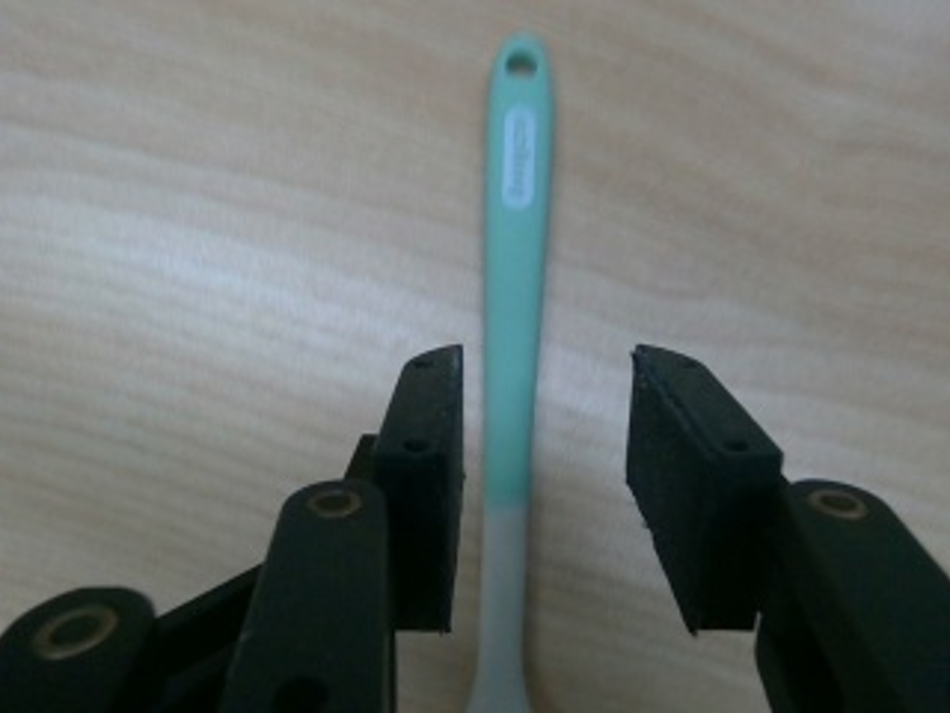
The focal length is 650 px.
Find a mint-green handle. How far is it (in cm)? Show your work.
Position in the image: (521, 105)
Edges: (485, 269), (545, 271)
Size in the image = √((545 - 485)² + (271 - 269)²) = 60 px
Real size ≈ 1.3 cm
Depth = focal length × real size / size in the image = 650 × 1.3 / 60 = 14.1 cm
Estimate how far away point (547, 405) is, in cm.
14.4
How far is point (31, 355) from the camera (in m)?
0.143
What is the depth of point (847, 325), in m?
0.149
